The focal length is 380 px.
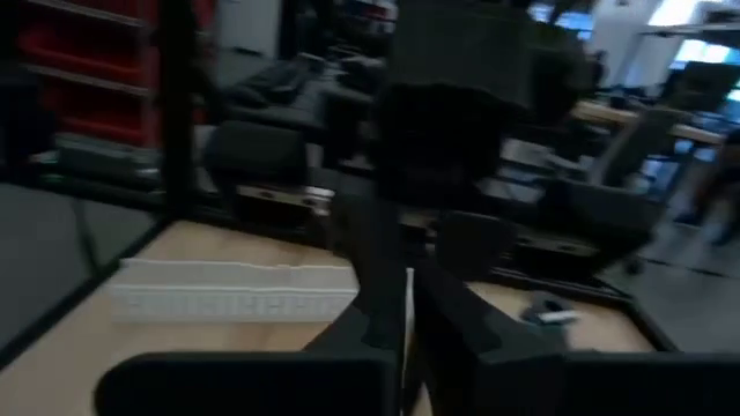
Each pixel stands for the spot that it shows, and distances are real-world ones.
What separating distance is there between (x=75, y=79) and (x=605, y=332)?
200.7cm

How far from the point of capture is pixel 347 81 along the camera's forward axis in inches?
36.74

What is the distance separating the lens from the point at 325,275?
46.2cm

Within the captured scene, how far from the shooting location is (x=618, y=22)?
3.660 meters

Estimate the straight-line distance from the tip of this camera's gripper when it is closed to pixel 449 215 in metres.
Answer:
0.049

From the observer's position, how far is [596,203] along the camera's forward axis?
15.2 centimetres

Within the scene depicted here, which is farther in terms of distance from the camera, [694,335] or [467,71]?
[694,335]

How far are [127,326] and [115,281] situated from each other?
0.182ft

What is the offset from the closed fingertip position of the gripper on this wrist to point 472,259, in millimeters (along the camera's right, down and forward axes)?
(29, 3, 44)

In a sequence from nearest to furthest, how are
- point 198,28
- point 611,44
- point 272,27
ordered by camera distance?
point 198,28, point 272,27, point 611,44

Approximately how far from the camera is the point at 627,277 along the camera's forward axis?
2.437 meters

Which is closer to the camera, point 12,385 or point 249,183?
point 249,183

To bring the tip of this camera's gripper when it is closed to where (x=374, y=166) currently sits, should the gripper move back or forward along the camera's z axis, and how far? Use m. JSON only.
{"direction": "forward", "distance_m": 0.055}

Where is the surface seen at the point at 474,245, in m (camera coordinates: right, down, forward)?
(0.040, 0.015, 0.151)

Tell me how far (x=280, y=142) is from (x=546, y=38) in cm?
10.7

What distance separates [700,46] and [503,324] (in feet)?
15.787

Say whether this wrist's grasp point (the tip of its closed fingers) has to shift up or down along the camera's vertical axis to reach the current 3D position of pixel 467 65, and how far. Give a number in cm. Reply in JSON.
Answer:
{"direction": "up", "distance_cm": 6.4}

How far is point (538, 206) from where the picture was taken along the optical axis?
168mm

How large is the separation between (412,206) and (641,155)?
241.2 centimetres

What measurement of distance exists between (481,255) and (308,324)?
33.0 cm

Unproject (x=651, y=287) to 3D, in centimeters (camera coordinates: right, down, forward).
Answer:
(179.0, 51.6, 239.3)

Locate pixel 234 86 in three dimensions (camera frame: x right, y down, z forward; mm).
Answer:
(-325, -282, 868)

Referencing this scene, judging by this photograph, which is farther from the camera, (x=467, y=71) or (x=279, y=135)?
(x=279, y=135)

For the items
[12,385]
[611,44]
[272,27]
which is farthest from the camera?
[611,44]

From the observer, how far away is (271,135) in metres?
0.159

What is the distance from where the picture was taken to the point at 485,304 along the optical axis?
0.074 meters

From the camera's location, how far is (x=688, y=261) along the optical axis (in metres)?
2.813
